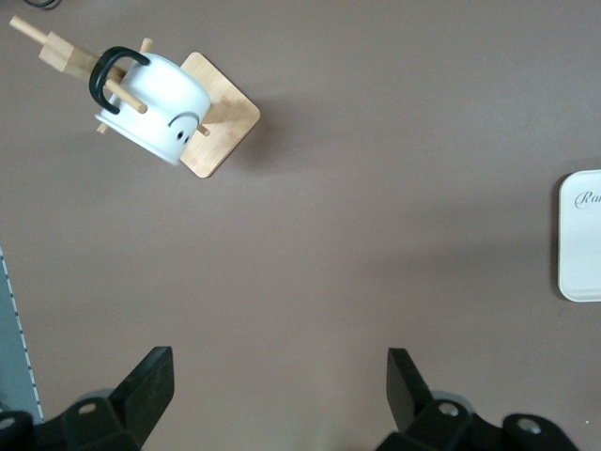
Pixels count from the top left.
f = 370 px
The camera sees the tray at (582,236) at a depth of 0.606 m.
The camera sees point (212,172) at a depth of 0.648 m.
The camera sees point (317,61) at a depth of 0.612 m.
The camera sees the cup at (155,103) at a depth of 0.358 m.
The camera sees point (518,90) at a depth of 0.587 m.
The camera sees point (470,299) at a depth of 0.641 m.
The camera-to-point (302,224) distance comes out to 0.653 m.
